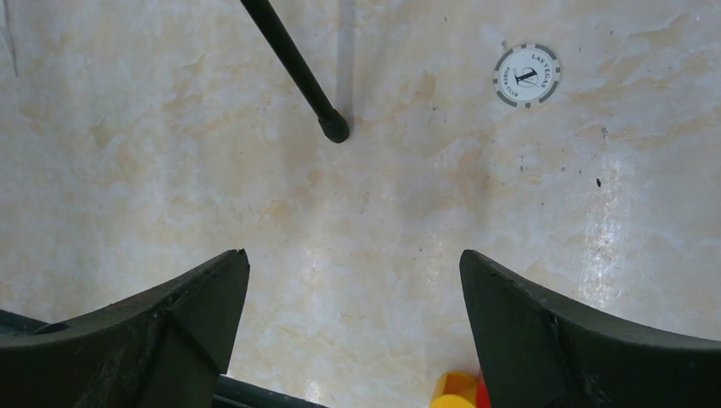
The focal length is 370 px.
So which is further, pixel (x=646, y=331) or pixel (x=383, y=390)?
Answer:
pixel (x=383, y=390)
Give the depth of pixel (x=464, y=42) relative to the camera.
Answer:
~251 millimeters
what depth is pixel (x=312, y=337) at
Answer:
~329 millimeters
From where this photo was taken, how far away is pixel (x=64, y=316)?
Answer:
~461 millimeters
